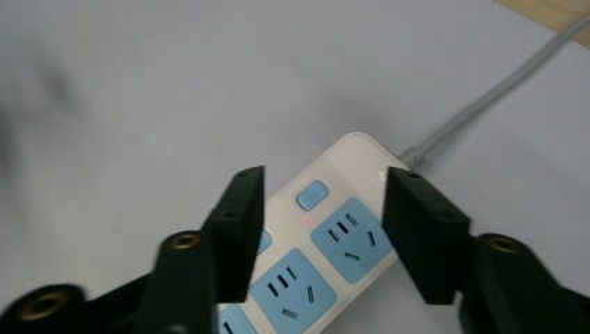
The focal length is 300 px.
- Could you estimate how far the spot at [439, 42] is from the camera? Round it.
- 9 inches.
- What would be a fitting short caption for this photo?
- Gripper over a power strip
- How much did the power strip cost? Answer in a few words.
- Can't tell from the photo.
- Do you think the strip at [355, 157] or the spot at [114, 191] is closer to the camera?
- The strip at [355, 157].
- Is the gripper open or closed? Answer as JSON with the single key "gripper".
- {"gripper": "open"}
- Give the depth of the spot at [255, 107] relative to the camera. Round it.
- 9 inches.
